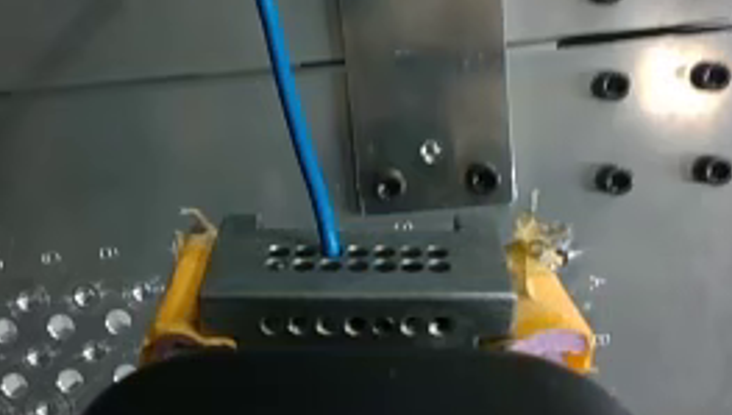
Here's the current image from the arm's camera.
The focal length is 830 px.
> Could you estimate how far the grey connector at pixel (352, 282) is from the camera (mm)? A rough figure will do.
Approximately 117 millimetres.
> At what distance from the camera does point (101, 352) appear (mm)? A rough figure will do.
Approximately 289 millimetres.
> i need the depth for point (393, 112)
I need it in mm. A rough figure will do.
266 millimetres.
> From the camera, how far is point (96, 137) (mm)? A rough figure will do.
Maybe 276 millimetres.
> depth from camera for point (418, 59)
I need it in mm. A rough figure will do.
About 263 millimetres.
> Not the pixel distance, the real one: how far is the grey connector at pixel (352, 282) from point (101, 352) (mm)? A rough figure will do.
About 199 millimetres apart.
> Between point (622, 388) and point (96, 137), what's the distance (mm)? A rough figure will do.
It's about 196 millimetres.
